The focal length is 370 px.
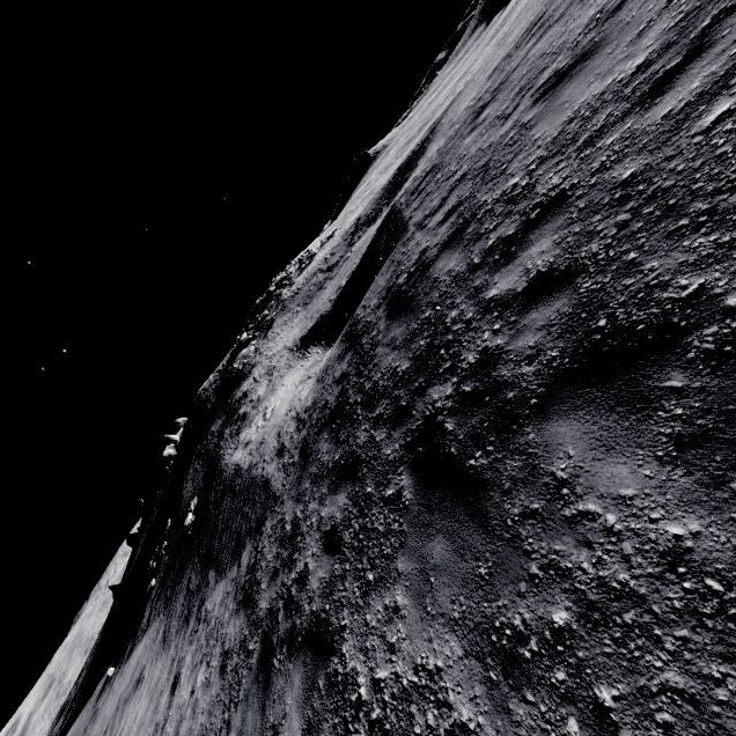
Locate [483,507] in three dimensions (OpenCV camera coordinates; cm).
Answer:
(88, 106, 282)

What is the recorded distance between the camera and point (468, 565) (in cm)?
270

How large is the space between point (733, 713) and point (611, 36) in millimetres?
6472

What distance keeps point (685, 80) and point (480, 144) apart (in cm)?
499

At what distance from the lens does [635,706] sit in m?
1.55

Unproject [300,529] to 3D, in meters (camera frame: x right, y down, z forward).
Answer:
(-1.19, 2.82, 6.47)

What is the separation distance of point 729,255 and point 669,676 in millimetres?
2058

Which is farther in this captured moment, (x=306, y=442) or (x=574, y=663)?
(x=306, y=442)

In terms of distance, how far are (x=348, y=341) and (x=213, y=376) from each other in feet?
116

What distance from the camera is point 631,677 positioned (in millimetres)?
1602

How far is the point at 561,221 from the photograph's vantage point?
349 cm

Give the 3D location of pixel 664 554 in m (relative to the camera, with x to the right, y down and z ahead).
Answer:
(1.35, 0.85, 1.68)

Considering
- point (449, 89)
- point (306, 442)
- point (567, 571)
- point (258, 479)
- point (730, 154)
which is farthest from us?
point (449, 89)

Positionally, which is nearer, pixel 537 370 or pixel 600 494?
pixel 600 494

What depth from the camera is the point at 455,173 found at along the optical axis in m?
8.00

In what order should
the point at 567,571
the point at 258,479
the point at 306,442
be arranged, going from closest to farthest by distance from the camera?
the point at 567,571 → the point at 306,442 → the point at 258,479

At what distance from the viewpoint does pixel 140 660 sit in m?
16.0

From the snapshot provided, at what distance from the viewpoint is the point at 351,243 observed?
26.0 m

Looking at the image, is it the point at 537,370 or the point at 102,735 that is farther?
the point at 102,735

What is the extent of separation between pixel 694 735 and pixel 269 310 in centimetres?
3660

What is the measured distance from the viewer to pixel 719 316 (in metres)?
1.91

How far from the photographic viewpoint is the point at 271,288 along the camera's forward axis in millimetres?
38524

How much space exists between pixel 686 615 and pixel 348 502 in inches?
158
